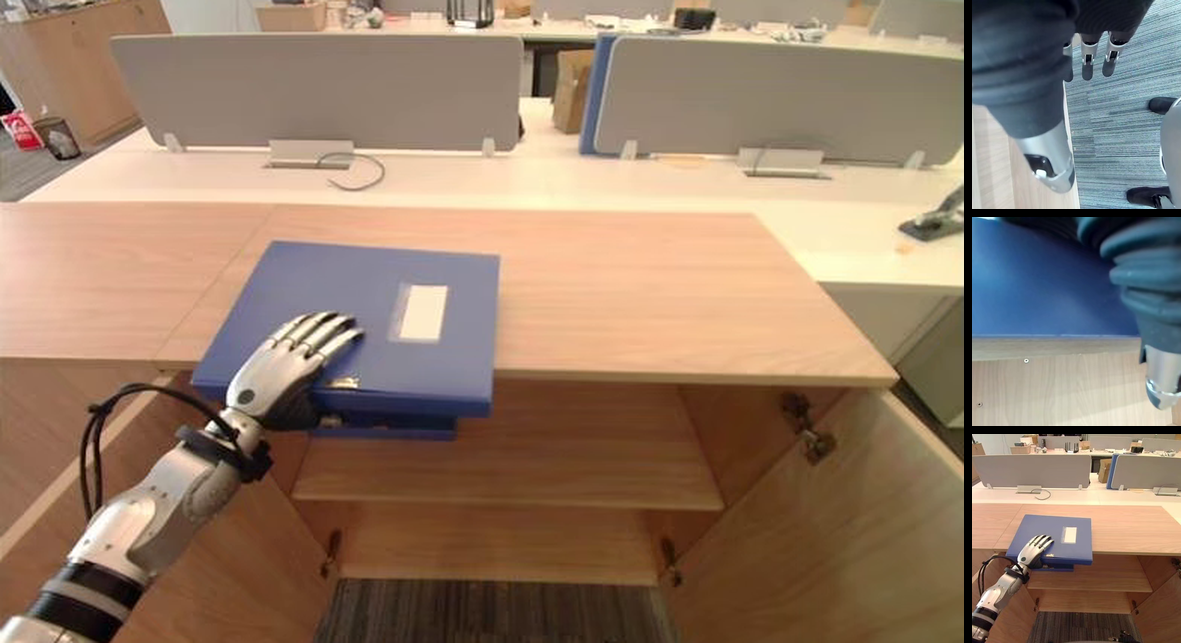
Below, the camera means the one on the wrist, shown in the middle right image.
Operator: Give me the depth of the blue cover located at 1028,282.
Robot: Around 2.7 inches.
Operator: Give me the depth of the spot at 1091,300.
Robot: Around 3.1 inches.
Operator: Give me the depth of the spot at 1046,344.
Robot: Around 3.0 inches.
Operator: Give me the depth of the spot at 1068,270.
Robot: Around 3.2 inches.
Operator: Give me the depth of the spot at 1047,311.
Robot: Around 2.7 inches.
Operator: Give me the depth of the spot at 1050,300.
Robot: Around 2.8 inches.
